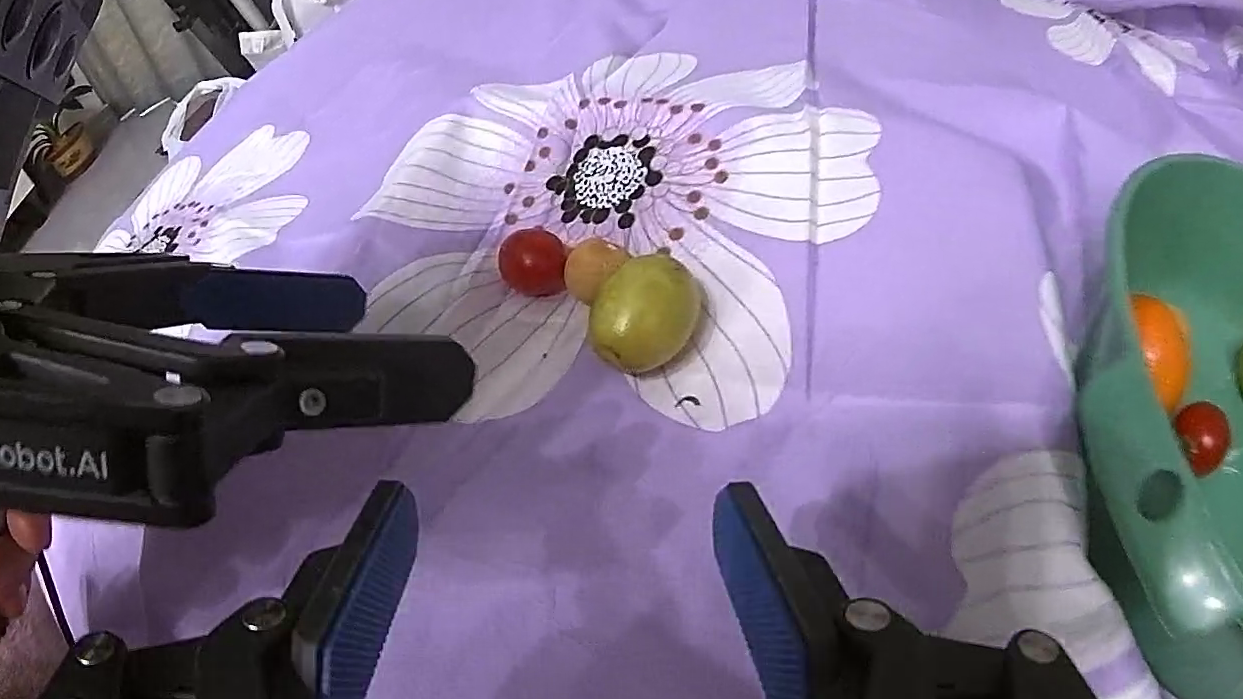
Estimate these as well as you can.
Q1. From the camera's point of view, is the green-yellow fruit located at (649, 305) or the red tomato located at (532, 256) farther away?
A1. the red tomato

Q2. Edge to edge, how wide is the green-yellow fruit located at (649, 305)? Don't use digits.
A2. four centimetres

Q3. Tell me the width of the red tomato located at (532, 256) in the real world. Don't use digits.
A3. three centimetres

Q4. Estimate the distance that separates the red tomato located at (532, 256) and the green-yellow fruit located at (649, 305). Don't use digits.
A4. six centimetres

